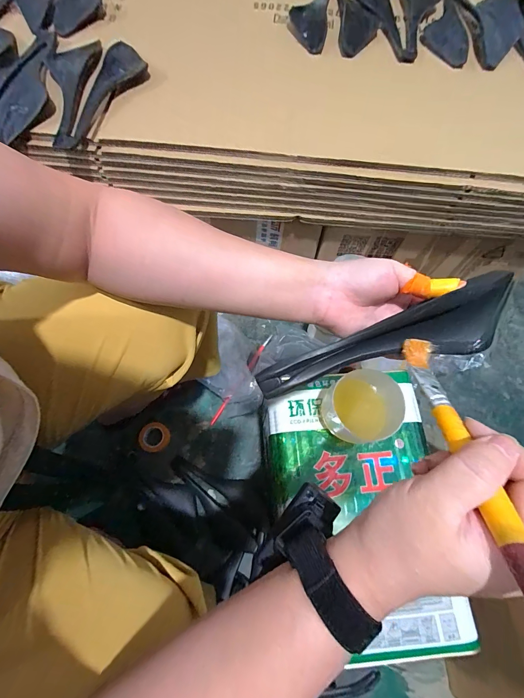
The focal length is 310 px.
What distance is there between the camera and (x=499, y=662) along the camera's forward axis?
436 millimetres

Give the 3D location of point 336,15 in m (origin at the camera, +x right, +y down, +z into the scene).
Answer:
(0.132, -0.589, 0.553)

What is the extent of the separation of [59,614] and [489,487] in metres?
0.329

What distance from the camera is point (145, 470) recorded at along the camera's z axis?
655mm

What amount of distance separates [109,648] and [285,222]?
20.58 inches

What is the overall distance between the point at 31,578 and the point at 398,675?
2.052ft

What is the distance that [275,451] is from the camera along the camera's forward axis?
458mm

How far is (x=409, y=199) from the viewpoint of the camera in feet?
1.476

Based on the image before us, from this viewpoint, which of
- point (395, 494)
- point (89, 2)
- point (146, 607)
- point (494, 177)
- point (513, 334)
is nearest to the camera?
point (395, 494)

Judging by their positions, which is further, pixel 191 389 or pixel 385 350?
pixel 191 389

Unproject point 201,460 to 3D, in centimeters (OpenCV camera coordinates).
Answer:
(-12.8, 23.8, 66.9)

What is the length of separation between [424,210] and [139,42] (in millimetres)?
511

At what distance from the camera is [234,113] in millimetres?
554

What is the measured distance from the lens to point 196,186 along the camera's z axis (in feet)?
1.499

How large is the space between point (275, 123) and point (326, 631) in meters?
0.683

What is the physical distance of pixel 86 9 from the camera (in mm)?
497

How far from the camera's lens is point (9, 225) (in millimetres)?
213

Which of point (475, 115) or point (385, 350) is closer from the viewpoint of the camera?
point (385, 350)

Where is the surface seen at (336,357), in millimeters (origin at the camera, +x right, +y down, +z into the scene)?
(68, 7, 285)

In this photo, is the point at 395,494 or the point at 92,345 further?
the point at 92,345

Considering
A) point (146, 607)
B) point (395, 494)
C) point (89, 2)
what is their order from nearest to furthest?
point (395, 494), point (146, 607), point (89, 2)

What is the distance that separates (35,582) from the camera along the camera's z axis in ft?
0.926

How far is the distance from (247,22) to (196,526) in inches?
36.18
